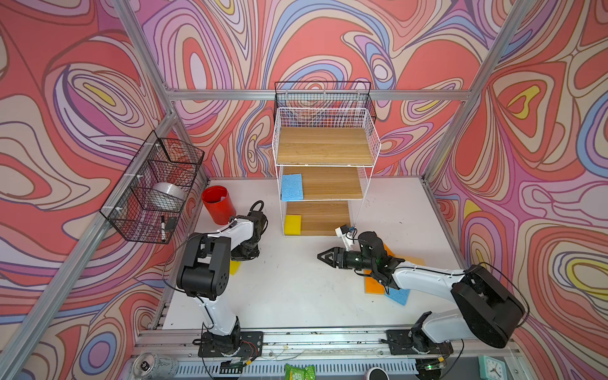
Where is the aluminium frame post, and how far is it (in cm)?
(514, 15), 74.0 cm
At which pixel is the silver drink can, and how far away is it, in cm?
(151, 365), 58.6 cm
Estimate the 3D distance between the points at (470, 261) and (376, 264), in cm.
55.3
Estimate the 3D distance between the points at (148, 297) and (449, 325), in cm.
93.4
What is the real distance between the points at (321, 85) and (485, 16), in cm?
57.2
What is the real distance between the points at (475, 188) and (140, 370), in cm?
124.4
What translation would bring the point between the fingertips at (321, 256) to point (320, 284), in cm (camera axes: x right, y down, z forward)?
-0.3, 11.8, 5.1
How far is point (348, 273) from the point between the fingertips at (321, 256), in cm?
16.0
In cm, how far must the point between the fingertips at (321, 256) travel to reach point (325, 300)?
16.5
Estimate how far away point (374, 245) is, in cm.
65.9
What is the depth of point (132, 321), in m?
0.737
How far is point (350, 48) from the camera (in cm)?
83.9
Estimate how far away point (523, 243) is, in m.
0.717
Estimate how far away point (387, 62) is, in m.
0.875
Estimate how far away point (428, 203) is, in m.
1.146
